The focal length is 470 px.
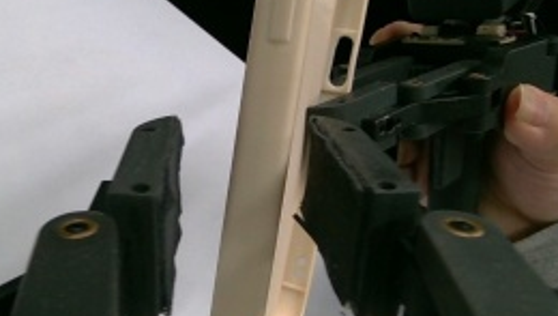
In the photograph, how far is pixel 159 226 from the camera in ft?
0.257

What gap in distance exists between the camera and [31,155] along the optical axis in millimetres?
265

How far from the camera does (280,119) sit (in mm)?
96

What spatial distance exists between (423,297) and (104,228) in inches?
2.03

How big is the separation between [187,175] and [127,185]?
267mm

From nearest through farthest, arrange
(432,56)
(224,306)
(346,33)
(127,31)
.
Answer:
(224,306) < (346,33) < (432,56) < (127,31)

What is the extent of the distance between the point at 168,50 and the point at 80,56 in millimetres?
118

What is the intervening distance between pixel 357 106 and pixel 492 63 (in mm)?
72

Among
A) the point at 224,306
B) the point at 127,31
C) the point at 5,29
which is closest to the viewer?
the point at 224,306

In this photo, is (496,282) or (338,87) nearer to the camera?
(496,282)

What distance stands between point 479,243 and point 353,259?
0.066 feet

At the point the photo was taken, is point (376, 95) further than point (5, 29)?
No

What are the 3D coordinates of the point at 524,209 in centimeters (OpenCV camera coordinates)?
(12.7, 2.7, 26.3)

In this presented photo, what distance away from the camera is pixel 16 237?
0.222m

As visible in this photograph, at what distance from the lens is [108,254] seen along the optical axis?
0.216ft

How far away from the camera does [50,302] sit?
0.056 meters

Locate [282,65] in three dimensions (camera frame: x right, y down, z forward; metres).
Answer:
(0.000, -0.017, 0.089)

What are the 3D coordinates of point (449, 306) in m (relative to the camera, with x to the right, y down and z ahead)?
(0.022, 0.020, 0.065)

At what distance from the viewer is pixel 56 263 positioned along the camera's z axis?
6.3 centimetres

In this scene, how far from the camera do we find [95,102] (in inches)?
13.37

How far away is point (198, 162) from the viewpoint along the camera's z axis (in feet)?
1.192

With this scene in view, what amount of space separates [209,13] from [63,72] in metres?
0.705
